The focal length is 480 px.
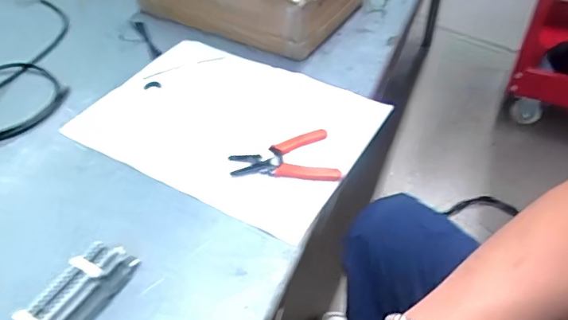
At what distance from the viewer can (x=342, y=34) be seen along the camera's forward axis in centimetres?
95.6

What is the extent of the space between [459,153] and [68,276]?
1.16 m

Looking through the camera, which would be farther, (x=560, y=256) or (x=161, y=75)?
(x=161, y=75)

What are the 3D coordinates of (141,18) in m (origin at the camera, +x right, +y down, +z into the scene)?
(-0.311, -0.307, 1.053)

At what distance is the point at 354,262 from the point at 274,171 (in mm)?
165

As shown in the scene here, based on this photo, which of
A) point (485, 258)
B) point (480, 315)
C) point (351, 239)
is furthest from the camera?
point (351, 239)

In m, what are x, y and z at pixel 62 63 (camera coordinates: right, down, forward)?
(-0.419, -0.183, 0.914)

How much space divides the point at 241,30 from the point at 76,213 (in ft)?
1.54

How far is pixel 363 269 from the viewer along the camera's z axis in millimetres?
600

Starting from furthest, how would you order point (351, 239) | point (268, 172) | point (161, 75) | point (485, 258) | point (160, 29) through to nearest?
point (160, 29) → point (161, 75) → point (268, 172) → point (351, 239) → point (485, 258)

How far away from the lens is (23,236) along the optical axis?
61.5 cm

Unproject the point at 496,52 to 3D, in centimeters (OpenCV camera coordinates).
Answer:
(88.4, -44.6, 201.7)

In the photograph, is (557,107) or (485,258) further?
(557,107)

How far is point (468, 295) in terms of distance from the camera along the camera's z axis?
0.28 metres

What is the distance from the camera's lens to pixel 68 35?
1.00 m

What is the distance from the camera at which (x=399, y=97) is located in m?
1.53

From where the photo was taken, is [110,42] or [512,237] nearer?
[512,237]

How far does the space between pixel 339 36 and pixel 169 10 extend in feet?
1.19

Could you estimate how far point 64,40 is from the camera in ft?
3.24

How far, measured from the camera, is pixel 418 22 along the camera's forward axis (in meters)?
1.87

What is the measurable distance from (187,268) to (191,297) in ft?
0.12

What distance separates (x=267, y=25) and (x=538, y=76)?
846 mm

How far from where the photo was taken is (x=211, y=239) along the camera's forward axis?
1.943 feet
